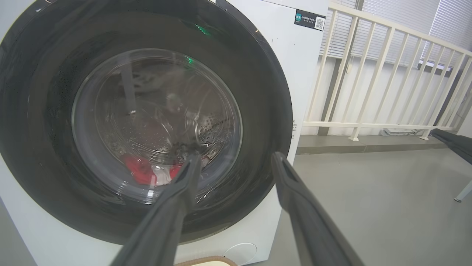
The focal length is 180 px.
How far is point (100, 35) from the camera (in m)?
0.236
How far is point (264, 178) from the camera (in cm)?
39.3
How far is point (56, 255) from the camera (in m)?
0.373
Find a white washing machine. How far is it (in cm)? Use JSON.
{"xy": [138, 78], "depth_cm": 30.8}
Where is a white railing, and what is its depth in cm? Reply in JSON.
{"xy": [413, 110], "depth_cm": 172.9}
